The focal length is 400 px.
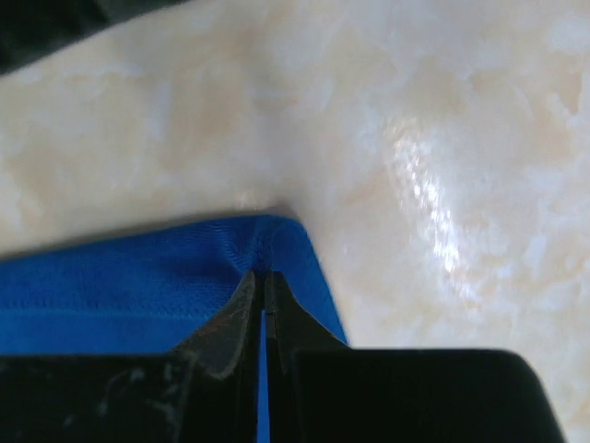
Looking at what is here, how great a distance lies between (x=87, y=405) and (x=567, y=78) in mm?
174

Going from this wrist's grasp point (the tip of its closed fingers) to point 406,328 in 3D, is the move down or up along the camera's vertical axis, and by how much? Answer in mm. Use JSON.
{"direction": "down", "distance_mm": 25}

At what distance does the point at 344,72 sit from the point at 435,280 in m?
0.091

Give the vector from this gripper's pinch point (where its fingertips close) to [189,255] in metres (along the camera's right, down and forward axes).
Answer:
(-0.034, -0.007, 0.016)

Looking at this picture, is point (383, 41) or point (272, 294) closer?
point (272, 294)

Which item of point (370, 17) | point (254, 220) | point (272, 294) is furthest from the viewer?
point (254, 220)

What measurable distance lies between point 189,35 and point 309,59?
4.6cm

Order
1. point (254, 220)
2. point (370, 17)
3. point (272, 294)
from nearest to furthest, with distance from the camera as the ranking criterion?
1. point (272, 294)
2. point (370, 17)
3. point (254, 220)

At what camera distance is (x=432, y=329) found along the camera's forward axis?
0.173 metres

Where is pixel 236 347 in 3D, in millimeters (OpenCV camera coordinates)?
(-12, 25, 78)

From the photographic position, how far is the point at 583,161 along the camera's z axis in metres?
0.152

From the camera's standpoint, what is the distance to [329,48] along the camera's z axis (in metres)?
0.148

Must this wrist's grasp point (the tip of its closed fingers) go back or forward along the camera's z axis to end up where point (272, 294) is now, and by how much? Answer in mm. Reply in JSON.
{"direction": "back", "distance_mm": 33}

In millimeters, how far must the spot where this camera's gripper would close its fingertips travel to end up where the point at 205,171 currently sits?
52

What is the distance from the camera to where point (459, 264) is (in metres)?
0.165

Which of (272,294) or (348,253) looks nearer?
(272,294)

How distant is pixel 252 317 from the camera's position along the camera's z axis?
97 mm

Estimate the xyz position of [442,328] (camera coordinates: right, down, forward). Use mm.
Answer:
(63, 46, 173)

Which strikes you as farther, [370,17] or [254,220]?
[254,220]

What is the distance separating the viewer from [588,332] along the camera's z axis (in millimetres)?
169

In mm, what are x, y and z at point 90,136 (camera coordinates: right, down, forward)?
(-85, -35, 162)

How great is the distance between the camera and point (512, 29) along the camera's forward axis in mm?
142

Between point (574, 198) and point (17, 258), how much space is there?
23.8 centimetres

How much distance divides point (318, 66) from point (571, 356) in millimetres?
160

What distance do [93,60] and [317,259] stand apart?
12.1cm

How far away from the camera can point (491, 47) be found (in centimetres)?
14.4

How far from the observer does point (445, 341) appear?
174 mm
